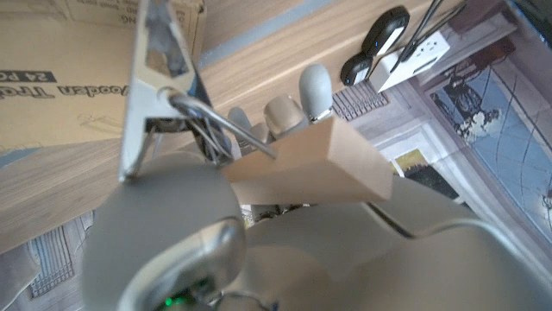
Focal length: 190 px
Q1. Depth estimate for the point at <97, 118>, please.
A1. The depth is 0.161 meters.

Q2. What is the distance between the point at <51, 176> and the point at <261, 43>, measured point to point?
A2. Around 0.392 meters, point to point.

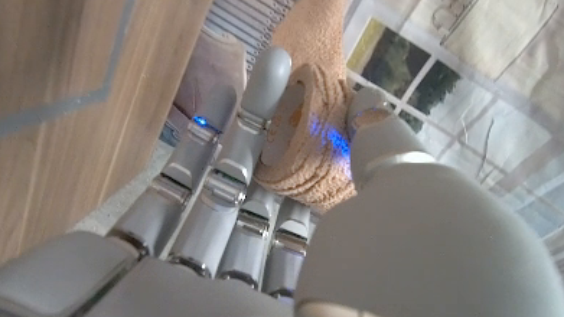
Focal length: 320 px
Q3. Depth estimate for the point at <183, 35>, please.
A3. The depth is 0.521 meters.

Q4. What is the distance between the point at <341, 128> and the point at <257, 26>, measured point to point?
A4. Around 0.529 meters, point to point.

